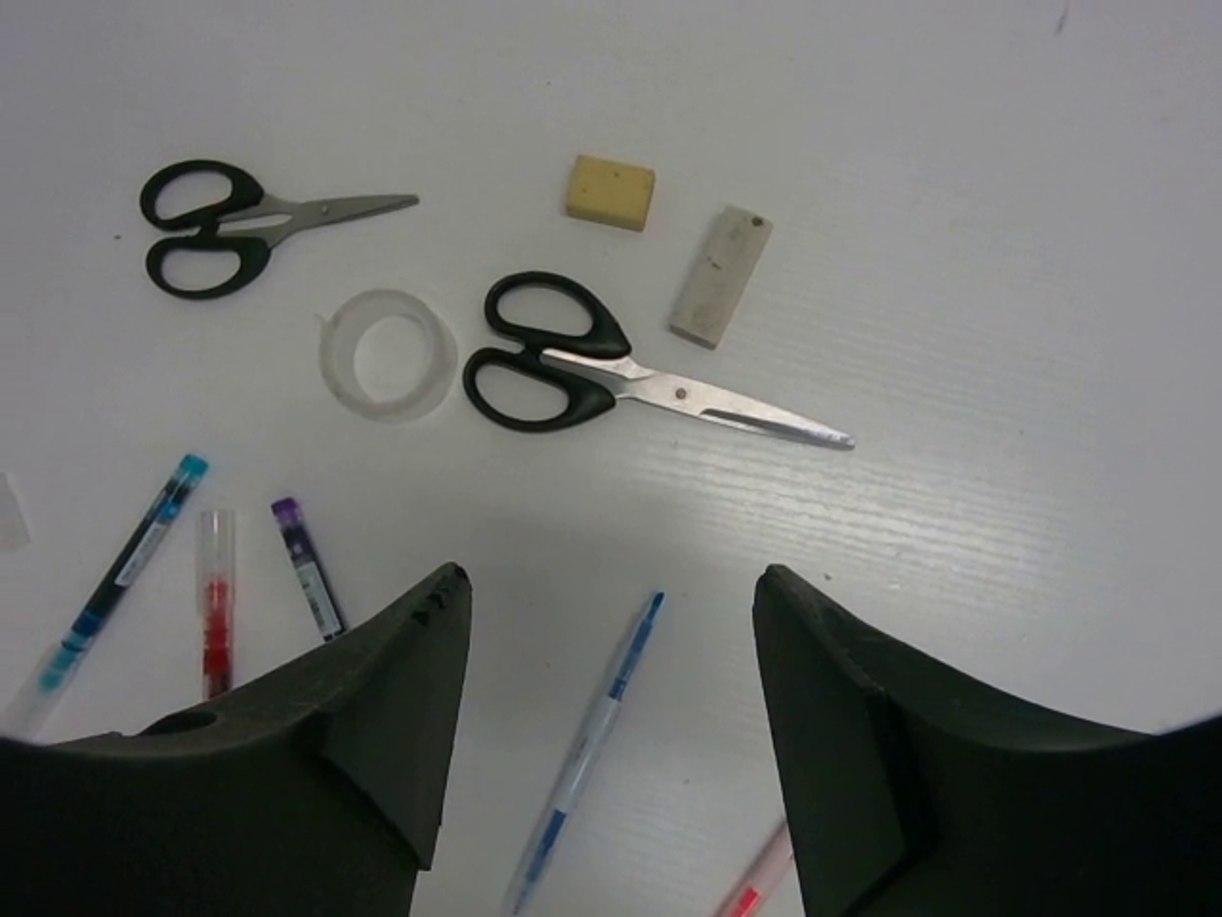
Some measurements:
Width across the beige eraser seen at (608, 191), please.
[1] 7 mm
[2] 3 mm
[3] 15 mm
[4] 33 mm
Answer:
4
what depth is the beige eraser seen at (608, 191) at
[1] 166 mm
[2] 297 mm
Answer:
2
More than 90 mm wide: is that true of the tape roll seen at (371, 306)?
[1] No
[2] Yes
Answer:
1
